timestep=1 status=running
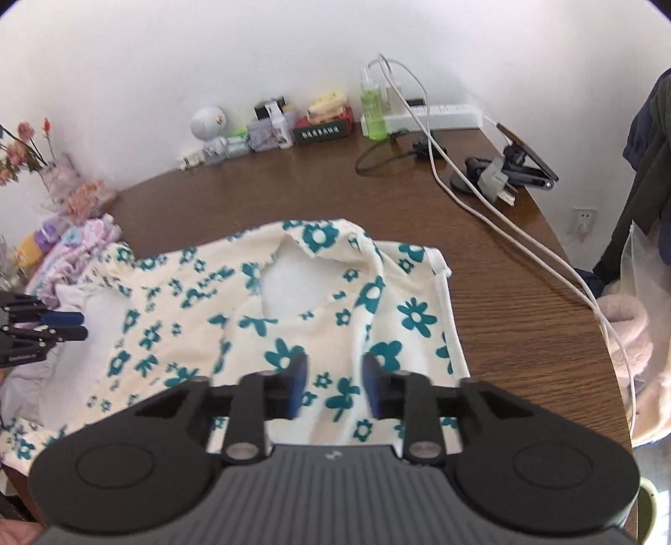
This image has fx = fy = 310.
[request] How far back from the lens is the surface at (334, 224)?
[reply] 238 mm.
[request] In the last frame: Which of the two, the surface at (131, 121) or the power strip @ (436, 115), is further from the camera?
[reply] The surface at (131, 121).
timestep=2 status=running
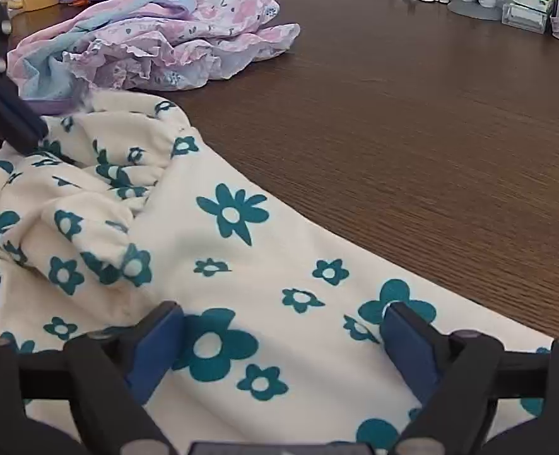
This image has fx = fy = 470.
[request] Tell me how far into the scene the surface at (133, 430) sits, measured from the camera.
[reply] 62 mm.
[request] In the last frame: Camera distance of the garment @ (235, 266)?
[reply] 163 mm.
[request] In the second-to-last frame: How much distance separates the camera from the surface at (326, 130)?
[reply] 531 mm.
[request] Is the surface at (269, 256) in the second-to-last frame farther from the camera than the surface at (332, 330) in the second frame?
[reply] Yes.
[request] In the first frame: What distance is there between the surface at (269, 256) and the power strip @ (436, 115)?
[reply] 392 mm.
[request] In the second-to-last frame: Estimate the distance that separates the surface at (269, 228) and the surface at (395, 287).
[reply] 132 mm.
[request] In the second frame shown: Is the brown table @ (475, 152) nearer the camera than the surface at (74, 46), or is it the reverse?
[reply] The brown table @ (475, 152).
